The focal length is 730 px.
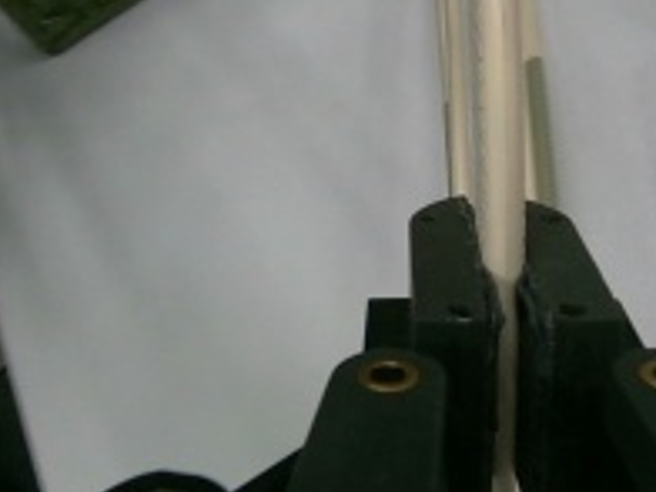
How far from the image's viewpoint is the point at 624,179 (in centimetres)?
21.5

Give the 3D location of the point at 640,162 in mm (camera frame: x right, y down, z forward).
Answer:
(98, -26, 216)

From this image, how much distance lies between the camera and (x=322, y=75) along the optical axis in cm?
28.8

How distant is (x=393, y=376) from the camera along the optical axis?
0.077 meters

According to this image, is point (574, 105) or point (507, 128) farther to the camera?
point (574, 105)

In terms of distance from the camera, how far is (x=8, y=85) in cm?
36.2

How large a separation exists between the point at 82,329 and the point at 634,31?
8.67 inches

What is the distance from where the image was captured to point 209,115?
30.0cm

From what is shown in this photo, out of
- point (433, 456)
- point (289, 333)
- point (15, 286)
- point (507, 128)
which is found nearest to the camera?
point (433, 456)

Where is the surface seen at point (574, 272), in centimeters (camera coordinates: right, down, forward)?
(3.1, 0.3, 8.8)

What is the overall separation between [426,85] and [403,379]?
0.205 meters

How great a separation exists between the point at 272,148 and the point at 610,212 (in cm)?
12.7

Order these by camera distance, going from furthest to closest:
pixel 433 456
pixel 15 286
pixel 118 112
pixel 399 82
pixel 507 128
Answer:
pixel 118 112, pixel 15 286, pixel 399 82, pixel 507 128, pixel 433 456

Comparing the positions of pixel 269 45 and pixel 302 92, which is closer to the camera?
pixel 302 92

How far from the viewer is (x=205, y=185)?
0.281 metres

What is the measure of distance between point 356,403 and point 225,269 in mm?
189

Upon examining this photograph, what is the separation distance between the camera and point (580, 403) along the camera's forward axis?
0.079 m

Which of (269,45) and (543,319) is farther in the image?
(269,45)

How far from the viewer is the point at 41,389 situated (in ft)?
0.857

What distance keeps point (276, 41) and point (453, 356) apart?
250 mm

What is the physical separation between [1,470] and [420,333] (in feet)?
1.131

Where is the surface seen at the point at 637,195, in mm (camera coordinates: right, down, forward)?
(94, -15, 211)

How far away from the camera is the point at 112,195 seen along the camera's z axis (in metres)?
0.297
